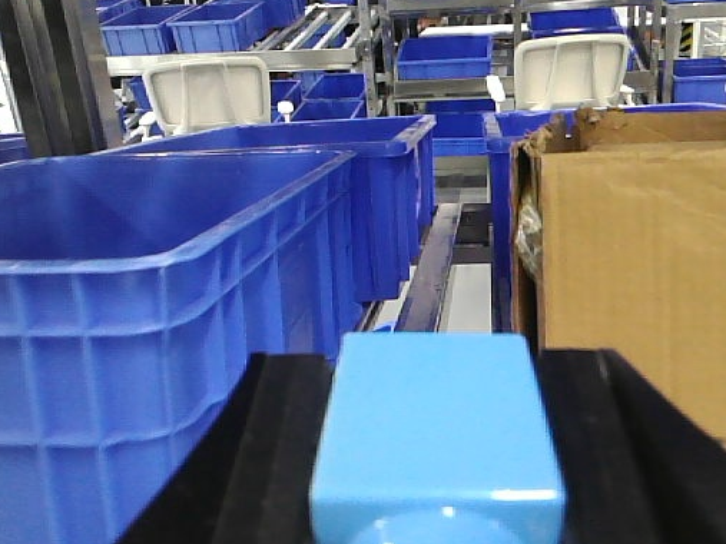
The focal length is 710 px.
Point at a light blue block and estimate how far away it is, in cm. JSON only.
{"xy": [437, 480], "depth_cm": 8.0}
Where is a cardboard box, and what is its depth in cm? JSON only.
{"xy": [708, 258], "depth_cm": 37.1}
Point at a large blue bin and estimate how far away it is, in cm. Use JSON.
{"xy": [393, 146], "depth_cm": 70.7}
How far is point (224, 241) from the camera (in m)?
0.340
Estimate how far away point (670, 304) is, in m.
0.380
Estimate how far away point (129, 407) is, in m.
0.315
